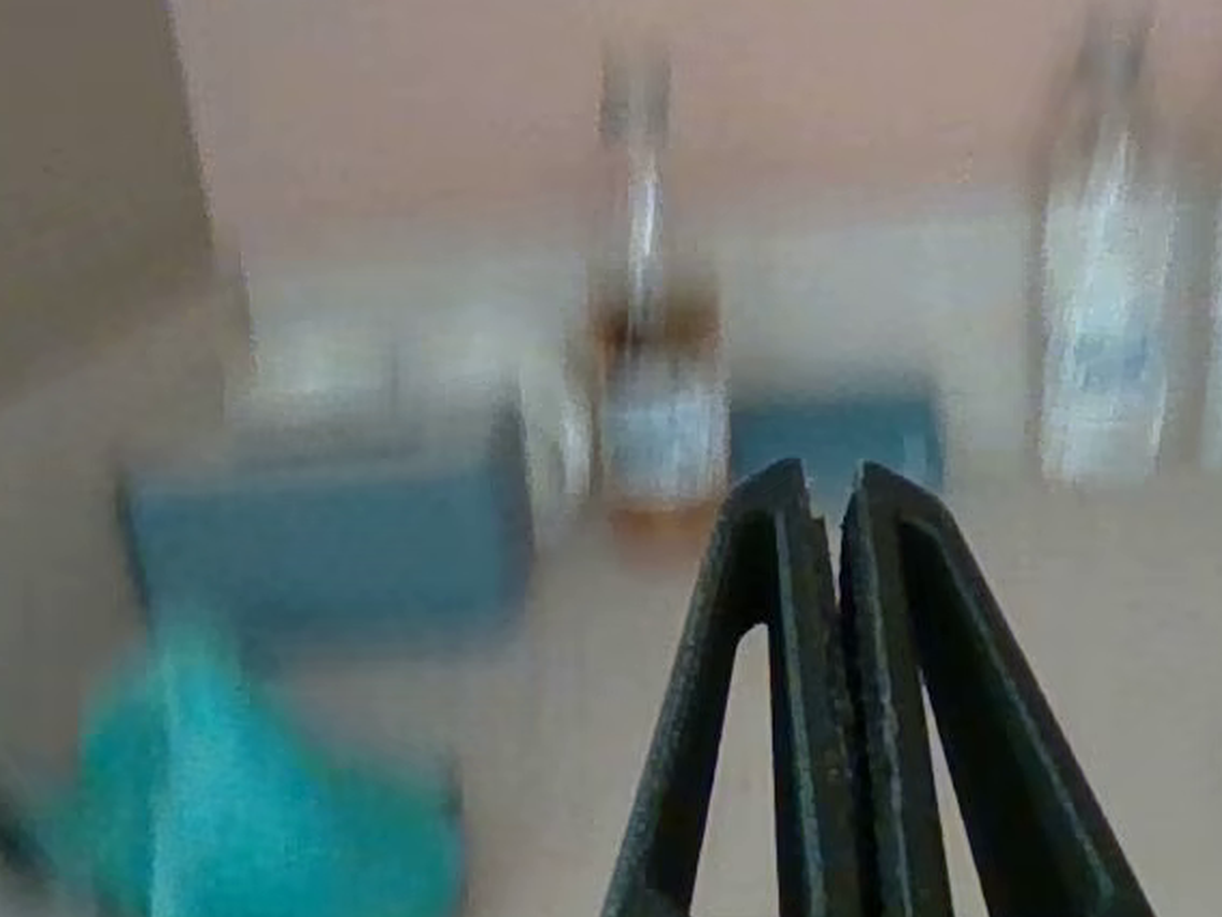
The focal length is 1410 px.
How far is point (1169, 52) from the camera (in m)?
0.750
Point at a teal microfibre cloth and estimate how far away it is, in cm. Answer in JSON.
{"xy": [242, 842], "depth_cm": 40.6}
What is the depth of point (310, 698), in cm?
58.8
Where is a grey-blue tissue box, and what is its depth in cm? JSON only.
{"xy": [338, 530], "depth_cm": 59.6}
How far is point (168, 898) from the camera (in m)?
0.407
